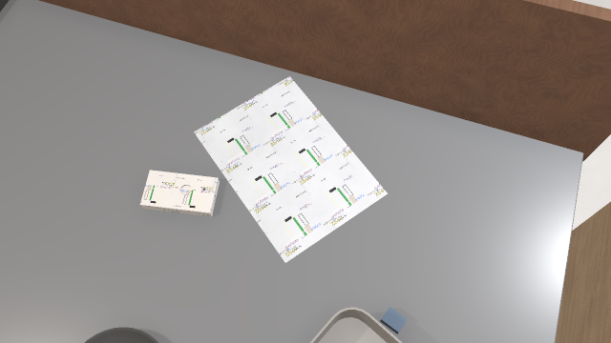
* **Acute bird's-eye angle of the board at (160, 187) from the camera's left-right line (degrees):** 8
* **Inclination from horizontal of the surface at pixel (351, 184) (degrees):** 0
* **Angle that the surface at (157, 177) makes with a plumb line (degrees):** 90
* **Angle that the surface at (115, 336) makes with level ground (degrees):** 36
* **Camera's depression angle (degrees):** 65
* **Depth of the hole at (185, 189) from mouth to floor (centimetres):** 0.3
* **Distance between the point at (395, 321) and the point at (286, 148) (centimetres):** 34.9
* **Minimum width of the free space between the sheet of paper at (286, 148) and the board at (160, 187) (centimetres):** 1.3
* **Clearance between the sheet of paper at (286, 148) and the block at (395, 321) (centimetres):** 15.2
